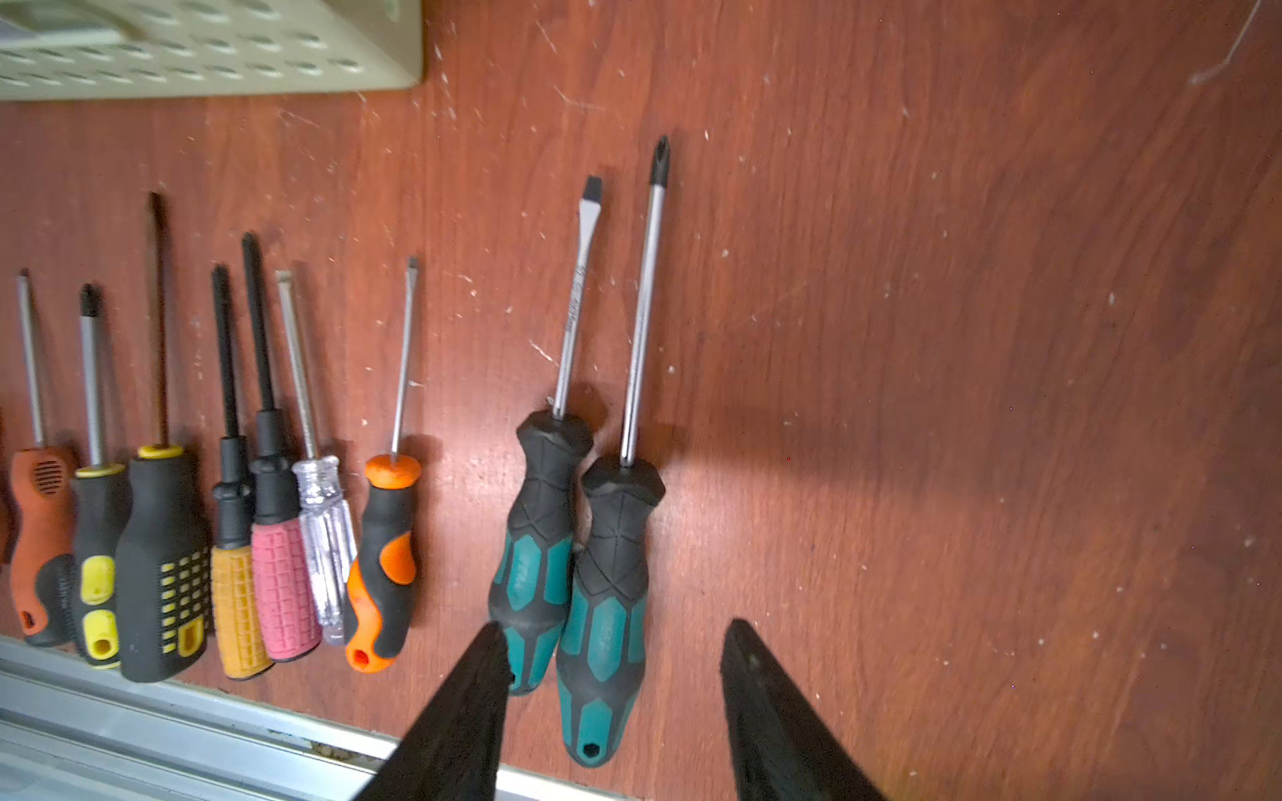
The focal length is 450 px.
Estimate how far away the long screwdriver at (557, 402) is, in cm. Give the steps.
Real size ≈ 17.1 cm
Edge pixels: (515, 694), (590, 176)
Apparent size = √((590 - 515)² + (694 - 176)²) = 523 px
Depth = focal length · real size / apparent size = 450 · 17.1 / 523 = 14.7 cm
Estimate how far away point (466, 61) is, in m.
0.156
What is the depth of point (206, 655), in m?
0.218
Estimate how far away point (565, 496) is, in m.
0.158
